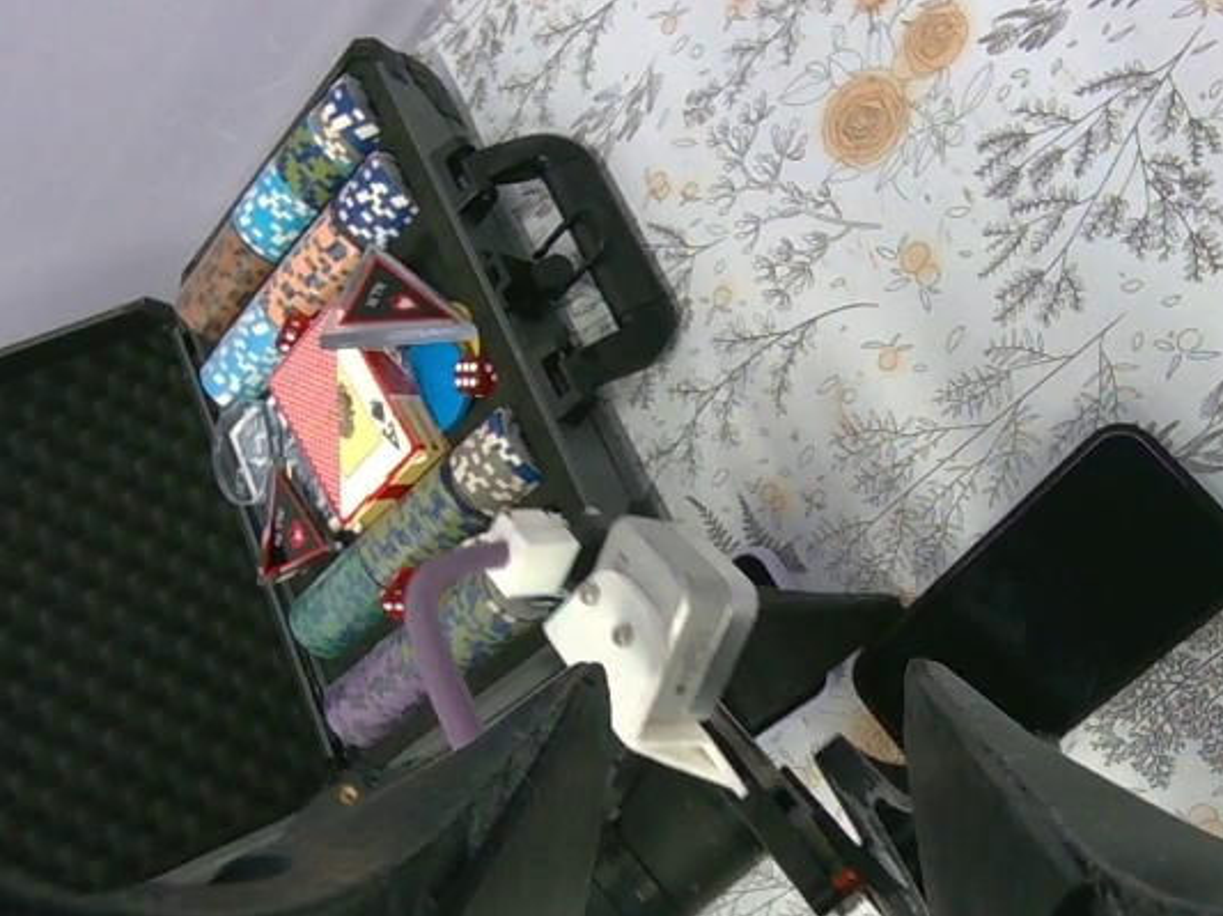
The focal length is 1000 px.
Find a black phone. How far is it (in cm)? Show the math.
Location: (1111, 561)
Opposite edges: (980, 538), (1120, 690)
Apparent size = sqrt((1120 - 980)^2 + (690 - 538)^2) = 207 px
True size ≈ 7.5 cm
Depth = focal length * true size / apparent size = 1000 * 7.5 / 207 = 36.2 cm
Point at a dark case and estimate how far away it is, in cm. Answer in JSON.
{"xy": [90, 687], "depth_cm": 53.7}
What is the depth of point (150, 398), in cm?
58.5
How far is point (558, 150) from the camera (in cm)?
47.9
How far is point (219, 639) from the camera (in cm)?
54.8
